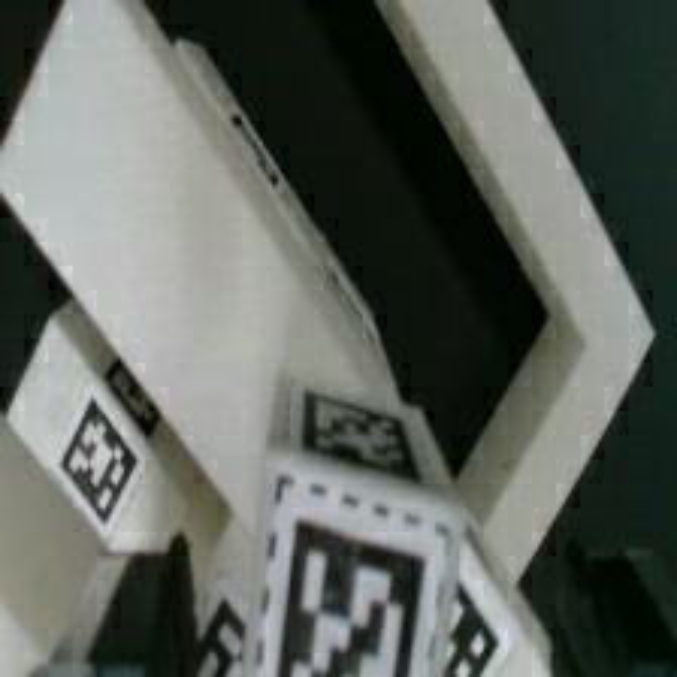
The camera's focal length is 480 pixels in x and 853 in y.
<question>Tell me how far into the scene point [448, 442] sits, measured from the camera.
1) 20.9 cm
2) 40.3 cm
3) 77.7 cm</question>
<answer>1</answer>
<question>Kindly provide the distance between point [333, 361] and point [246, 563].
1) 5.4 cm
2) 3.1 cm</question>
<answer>2</answer>
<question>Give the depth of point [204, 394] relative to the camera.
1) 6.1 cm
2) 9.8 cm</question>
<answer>2</answer>
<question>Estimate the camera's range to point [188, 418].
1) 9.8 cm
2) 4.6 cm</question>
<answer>1</answer>
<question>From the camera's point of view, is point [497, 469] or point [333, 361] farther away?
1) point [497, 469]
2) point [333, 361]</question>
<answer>1</answer>
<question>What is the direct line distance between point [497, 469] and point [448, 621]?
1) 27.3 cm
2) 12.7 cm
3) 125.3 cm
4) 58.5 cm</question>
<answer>2</answer>
